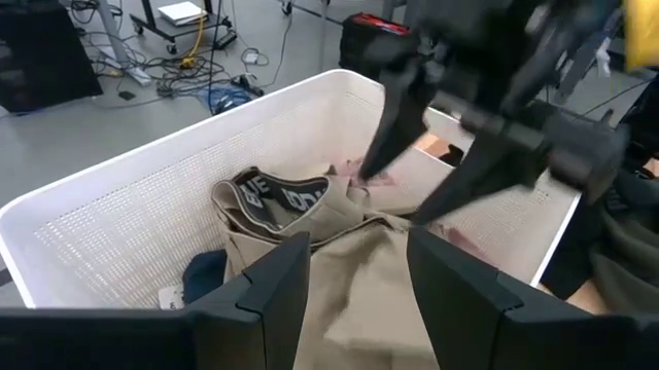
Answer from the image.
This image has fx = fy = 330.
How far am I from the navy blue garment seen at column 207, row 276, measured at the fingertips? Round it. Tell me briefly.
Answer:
About 0.30 metres.
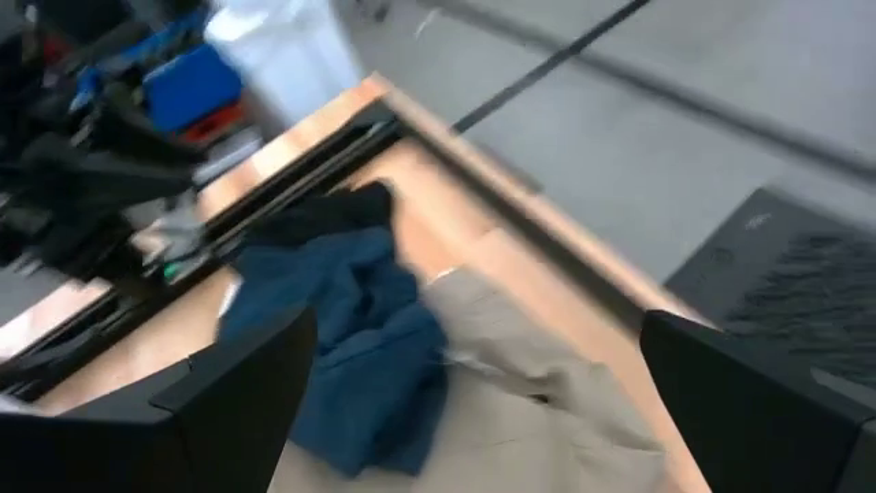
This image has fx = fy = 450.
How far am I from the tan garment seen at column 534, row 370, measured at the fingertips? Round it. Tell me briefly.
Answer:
About 0.23 metres.
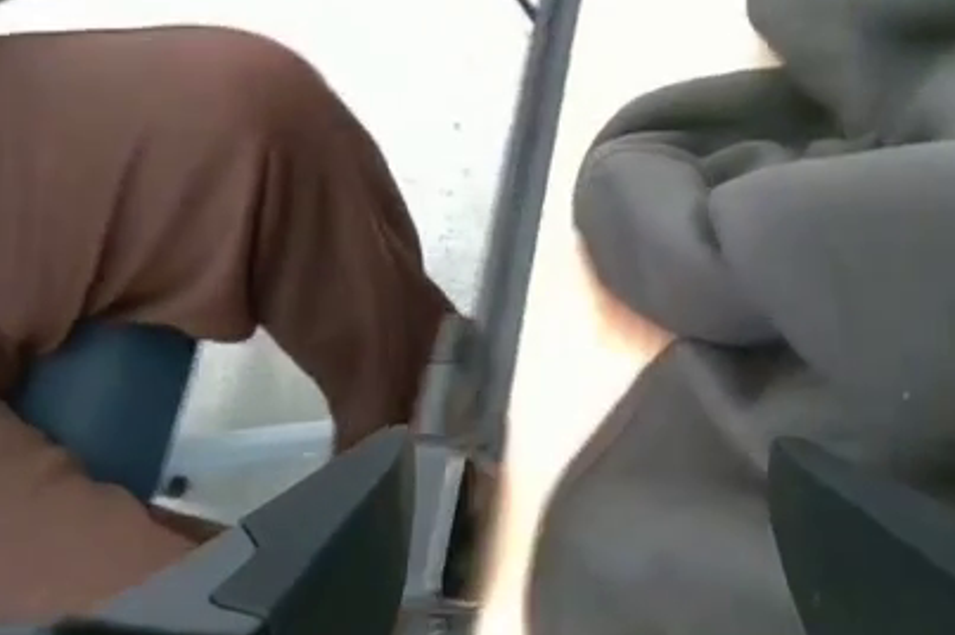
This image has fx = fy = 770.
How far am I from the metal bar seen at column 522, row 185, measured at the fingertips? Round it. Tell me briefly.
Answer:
About 0.20 metres.
